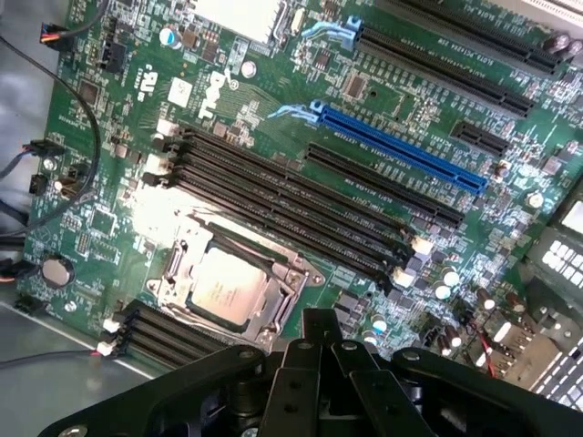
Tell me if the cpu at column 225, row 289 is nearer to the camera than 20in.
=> yes
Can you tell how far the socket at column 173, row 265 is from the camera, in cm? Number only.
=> 22.6
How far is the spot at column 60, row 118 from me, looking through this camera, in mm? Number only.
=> 215
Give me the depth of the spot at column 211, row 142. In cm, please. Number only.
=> 20.1
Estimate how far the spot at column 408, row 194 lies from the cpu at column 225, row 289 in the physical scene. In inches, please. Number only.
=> 4.8
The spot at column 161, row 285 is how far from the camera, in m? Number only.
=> 0.231
